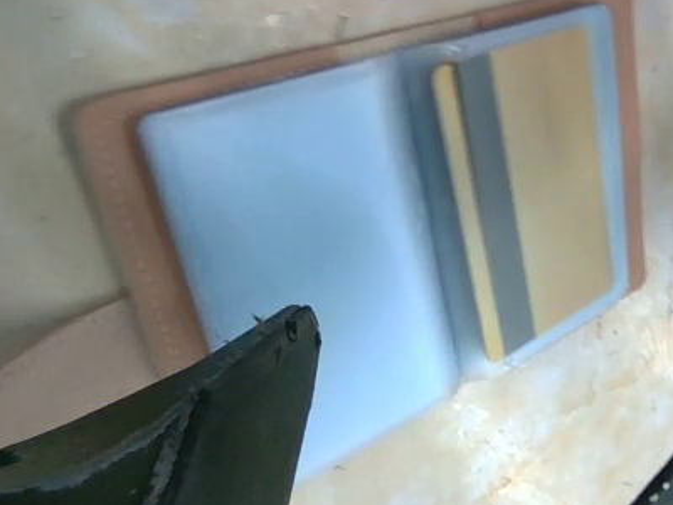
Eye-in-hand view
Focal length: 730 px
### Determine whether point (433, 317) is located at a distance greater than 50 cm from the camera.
No

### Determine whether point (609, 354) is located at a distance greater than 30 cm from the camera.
No

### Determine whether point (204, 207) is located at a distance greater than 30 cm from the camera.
No

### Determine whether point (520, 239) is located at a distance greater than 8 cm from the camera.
Yes

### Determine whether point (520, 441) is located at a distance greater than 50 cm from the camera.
No

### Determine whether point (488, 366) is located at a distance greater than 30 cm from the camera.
No

